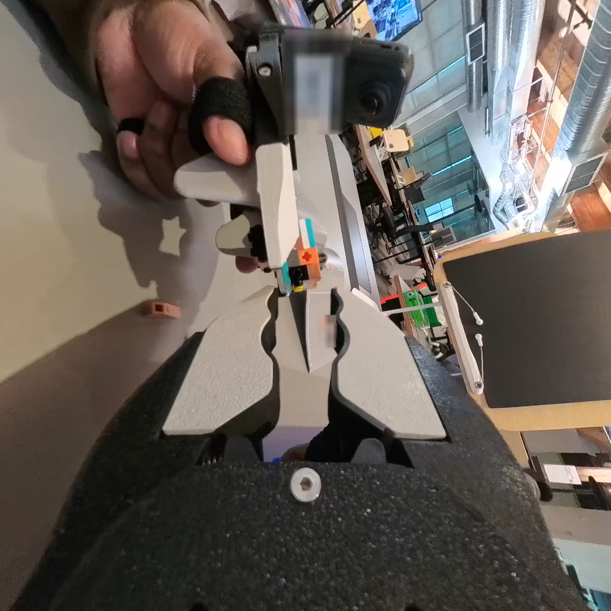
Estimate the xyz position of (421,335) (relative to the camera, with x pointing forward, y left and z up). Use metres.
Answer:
(1.903, -0.859, -0.221)

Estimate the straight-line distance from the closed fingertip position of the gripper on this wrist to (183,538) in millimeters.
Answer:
114

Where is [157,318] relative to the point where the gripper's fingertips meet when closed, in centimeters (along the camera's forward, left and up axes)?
(3.2, 10.1, -1.7)

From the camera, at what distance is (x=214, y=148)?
4.67 inches

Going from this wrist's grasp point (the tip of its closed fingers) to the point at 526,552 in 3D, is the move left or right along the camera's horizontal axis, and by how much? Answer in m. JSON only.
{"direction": "right", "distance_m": 0.040}

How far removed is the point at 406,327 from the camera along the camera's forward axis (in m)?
1.819

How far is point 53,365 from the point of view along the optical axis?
0.417 ft

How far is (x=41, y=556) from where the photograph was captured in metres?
0.107

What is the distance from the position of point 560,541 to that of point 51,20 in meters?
7.078

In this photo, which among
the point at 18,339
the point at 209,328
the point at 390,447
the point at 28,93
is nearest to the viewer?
the point at 390,447

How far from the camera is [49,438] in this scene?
11.9 cm

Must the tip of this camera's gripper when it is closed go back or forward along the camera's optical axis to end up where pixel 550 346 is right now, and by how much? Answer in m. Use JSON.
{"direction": "forward", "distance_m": 0.292}

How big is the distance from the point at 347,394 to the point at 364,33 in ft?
13.786

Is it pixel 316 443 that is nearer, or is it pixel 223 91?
pixel 223 91

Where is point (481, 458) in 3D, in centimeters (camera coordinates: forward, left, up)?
(5.9, -4.0, -3.5)

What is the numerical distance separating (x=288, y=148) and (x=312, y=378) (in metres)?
0.251

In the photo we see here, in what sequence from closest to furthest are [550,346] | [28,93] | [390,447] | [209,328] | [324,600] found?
[324,600], [390,447], [209,328], [28,93], [550,346]

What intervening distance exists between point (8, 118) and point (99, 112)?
6.4cm

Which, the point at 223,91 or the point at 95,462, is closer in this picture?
the point at 95,462

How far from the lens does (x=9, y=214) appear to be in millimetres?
128

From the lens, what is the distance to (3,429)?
0.109m

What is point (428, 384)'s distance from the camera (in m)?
0.076

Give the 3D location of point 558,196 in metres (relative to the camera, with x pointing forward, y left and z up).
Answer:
(3.755, -3.708, 1.597)

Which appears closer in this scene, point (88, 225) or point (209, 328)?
point (209, 328)

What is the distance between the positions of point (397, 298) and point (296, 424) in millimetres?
1680

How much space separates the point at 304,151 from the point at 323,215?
0.441ft

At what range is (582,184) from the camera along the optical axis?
3426 millimetres
